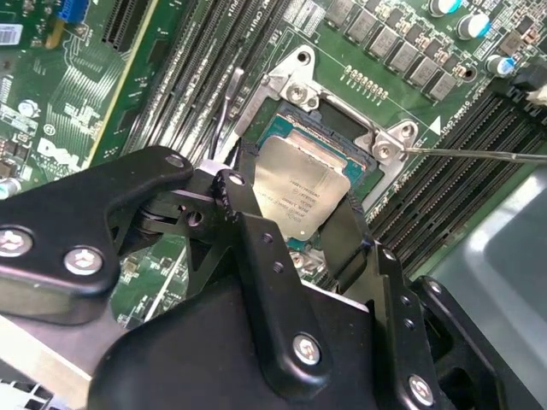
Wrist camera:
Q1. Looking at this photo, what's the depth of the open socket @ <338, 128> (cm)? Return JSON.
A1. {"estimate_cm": 15.1}

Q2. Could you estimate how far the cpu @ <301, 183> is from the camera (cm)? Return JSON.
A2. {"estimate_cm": 14.9}

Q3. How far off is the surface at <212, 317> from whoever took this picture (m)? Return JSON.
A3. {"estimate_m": 0.068}

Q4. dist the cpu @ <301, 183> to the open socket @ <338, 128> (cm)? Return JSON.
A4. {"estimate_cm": 3.0}

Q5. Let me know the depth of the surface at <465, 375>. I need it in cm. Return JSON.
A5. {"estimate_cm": 9.1}

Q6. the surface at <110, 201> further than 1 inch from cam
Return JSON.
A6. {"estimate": true}

